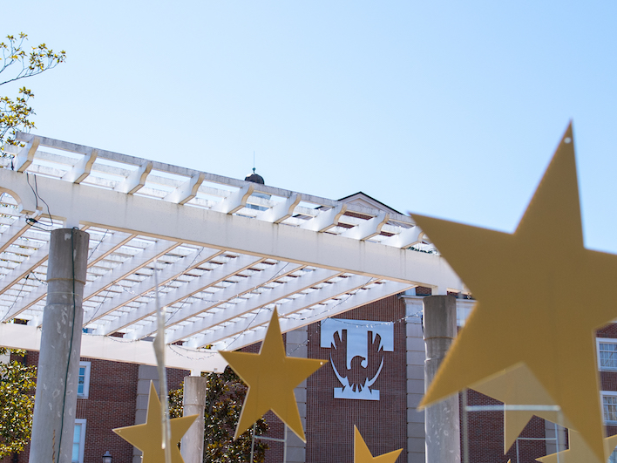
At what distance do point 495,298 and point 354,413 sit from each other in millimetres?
26724

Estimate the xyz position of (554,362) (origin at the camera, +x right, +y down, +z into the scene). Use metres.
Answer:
(1.39, 0.74, 4.58)

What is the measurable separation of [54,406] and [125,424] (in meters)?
21.4

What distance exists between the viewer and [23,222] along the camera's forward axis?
402 inches

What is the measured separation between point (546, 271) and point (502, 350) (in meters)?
0.58

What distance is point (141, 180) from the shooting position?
31.1ft

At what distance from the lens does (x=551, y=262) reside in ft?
15.7

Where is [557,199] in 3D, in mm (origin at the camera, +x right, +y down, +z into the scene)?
(1481, -190, 4879)

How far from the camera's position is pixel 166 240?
10.4 meters

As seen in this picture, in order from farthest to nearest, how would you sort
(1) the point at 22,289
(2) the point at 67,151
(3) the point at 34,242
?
(1) the point at 22,289 > (3) the point at 34,242 > (2) the point at 67,151

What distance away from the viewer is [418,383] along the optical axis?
3164 centimetres

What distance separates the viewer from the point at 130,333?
16.8 meters

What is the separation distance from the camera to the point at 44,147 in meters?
9.04

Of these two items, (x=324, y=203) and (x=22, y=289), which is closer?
(x=324, y=203)

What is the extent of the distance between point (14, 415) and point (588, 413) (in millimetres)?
17281

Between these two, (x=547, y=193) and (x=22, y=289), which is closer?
(x=547, y=193)

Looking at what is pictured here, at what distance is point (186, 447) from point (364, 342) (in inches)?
602

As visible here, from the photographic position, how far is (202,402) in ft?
56.1

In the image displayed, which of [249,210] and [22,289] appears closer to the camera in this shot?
[249,210]

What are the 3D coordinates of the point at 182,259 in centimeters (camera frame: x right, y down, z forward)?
(-195, 43, 1221)

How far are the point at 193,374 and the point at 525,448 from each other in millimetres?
18951

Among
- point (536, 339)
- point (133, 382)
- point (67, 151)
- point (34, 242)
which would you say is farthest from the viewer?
point (133, 382)

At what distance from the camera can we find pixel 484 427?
31751 millimetres
